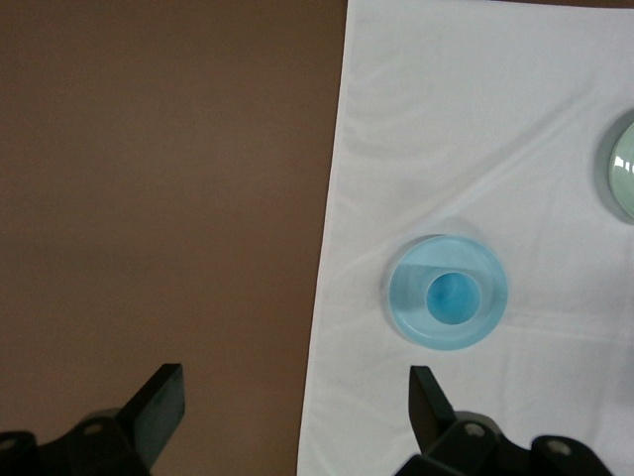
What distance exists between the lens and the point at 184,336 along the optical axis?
638 mm

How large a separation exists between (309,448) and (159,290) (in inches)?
14.60

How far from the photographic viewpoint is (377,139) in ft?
1.911

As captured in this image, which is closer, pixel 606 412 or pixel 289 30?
pixel 289 30

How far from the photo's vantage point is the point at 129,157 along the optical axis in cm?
60.3

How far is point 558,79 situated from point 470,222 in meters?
0.241

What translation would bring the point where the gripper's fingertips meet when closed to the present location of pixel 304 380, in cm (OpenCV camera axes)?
(-1.6, 16.8, 47.5)

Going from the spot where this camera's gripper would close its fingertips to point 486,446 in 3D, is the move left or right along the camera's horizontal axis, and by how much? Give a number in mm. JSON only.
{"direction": "right", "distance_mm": 53}

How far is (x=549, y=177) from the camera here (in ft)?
1.899

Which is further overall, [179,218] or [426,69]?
[179,218]

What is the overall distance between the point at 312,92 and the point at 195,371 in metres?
0.490

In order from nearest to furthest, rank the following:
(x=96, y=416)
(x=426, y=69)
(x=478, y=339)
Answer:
(x=96, y=416)
(x=426, y=69)
(x=478, y=339)

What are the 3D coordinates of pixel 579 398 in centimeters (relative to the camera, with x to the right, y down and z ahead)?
(42.3, 25.5, 62.2)

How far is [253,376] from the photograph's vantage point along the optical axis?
0.642 m

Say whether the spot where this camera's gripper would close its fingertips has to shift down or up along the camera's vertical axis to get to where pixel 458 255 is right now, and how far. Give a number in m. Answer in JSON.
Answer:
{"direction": "up", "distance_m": 0.042}

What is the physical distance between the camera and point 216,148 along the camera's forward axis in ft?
1.952

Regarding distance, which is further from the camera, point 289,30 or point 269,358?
point 269,358

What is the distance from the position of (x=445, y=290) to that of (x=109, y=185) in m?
0.557

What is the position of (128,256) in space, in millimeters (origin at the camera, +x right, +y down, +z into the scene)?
(-313, 23, 624)

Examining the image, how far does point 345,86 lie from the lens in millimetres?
574

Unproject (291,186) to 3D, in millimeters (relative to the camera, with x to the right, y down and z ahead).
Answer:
(-44, -86, 598)

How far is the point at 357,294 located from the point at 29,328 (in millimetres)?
560

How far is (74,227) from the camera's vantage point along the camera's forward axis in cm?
62.2

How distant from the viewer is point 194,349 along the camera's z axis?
64.1 cm

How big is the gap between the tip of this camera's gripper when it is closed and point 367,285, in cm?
45.7

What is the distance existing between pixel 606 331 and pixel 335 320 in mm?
432

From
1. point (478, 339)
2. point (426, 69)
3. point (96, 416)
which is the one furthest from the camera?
point (478, 339)
